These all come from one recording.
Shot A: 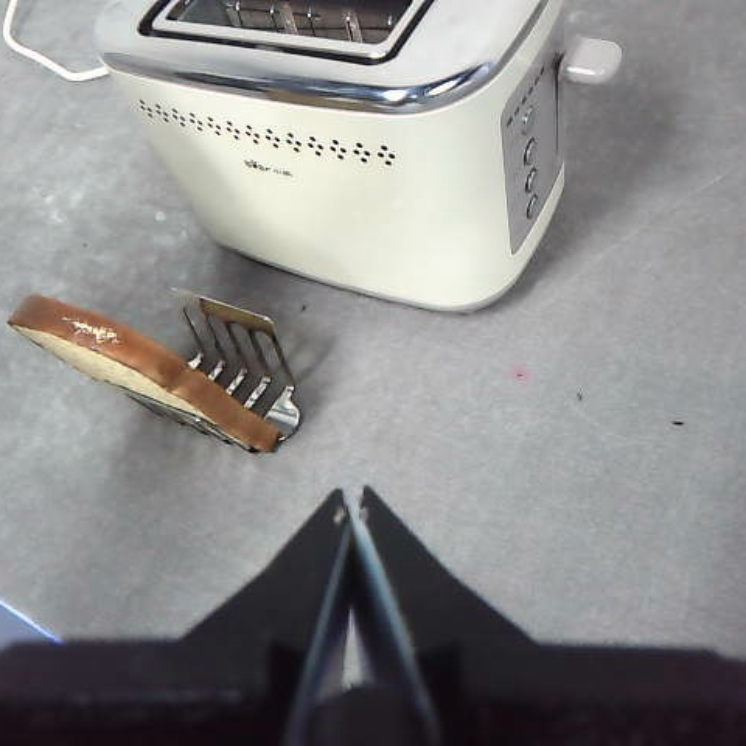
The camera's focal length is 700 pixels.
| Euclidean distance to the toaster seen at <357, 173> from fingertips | 275 mm. |
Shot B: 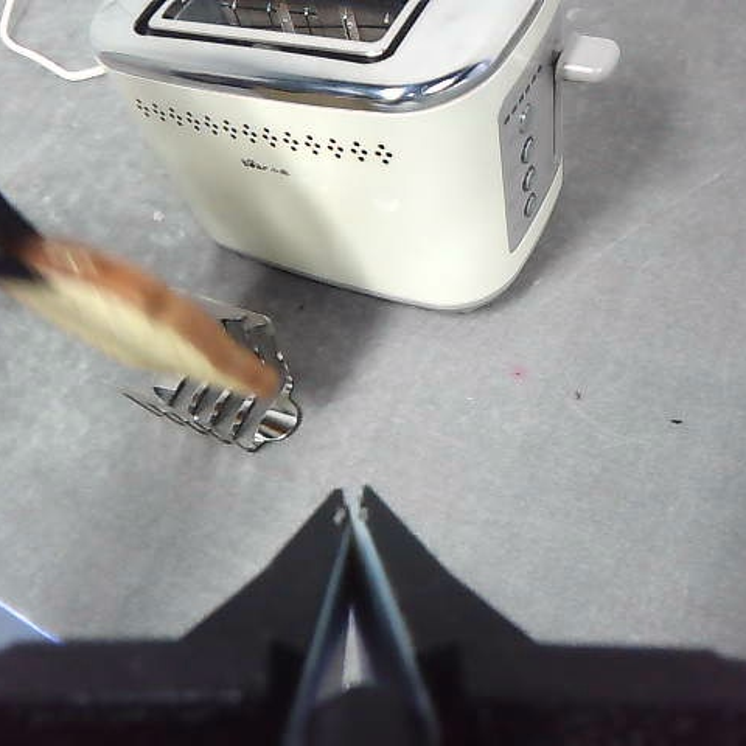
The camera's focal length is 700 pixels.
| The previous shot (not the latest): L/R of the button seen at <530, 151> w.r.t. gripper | Right. |
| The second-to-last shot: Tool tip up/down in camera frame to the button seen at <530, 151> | Up. |
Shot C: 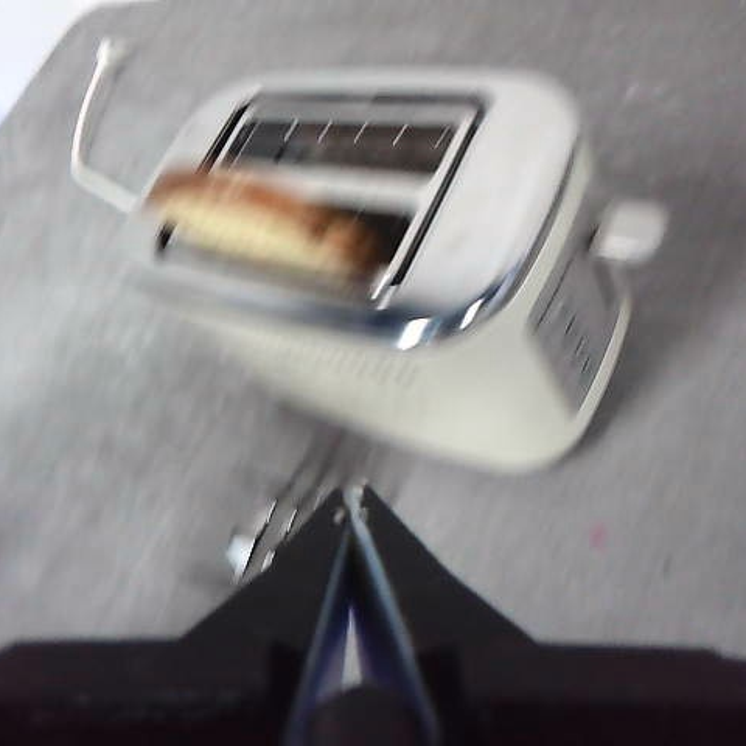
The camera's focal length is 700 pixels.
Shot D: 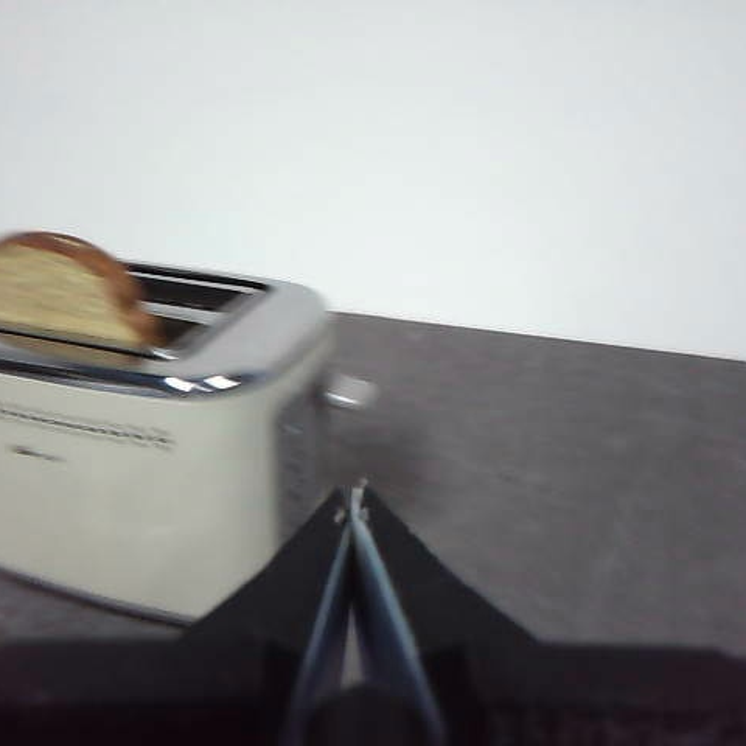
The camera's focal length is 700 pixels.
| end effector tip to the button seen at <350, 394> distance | 308 mm. |
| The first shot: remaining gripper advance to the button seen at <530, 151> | 291 mm. |
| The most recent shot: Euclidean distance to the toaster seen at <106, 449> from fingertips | 285 mm. |
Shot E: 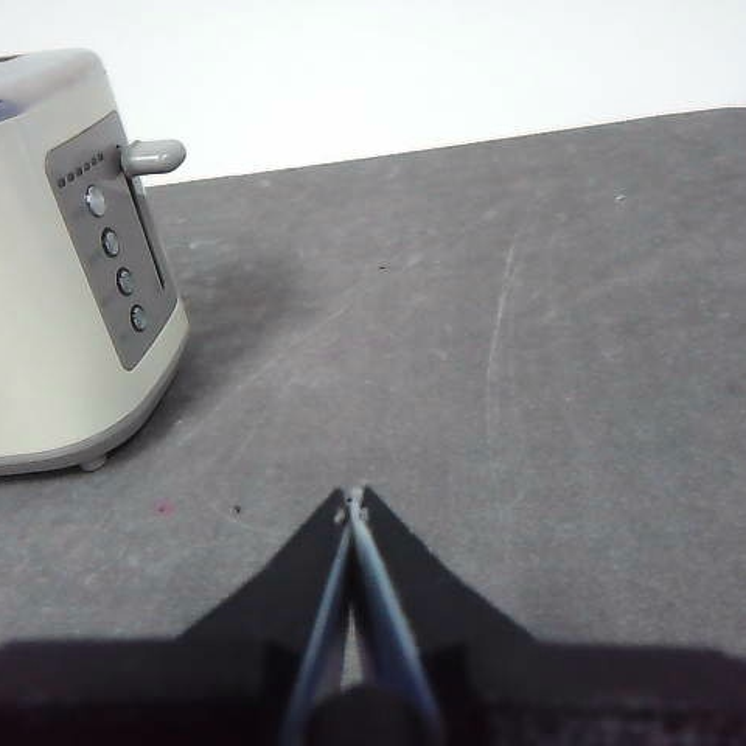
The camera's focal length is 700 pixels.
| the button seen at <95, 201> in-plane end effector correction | Left by 122 mm, up by 27 mm. |
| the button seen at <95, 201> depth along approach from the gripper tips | 235 mm. |
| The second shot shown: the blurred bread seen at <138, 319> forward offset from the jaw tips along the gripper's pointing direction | 206 mm. |
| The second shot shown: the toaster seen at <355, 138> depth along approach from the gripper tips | 255 mm. |
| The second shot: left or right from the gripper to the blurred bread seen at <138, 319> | Left. |
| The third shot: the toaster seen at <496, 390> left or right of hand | Right. |
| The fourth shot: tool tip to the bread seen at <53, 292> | 314 mm. |
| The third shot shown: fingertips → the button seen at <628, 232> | 250 mm. |
